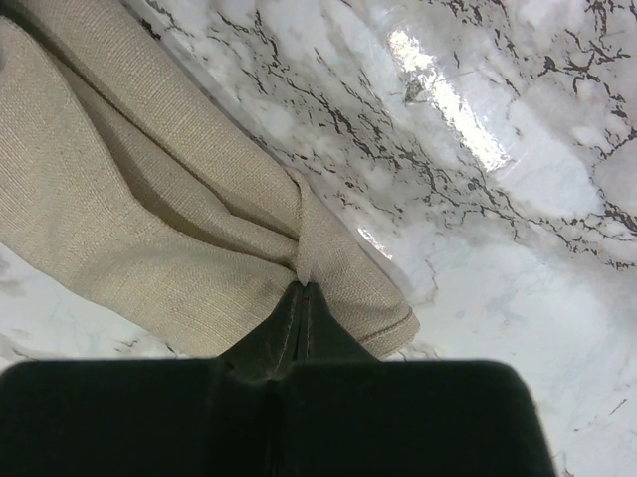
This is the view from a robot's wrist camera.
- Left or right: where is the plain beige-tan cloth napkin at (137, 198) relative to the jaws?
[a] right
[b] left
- b
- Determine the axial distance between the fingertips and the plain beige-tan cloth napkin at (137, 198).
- 1.0 cm
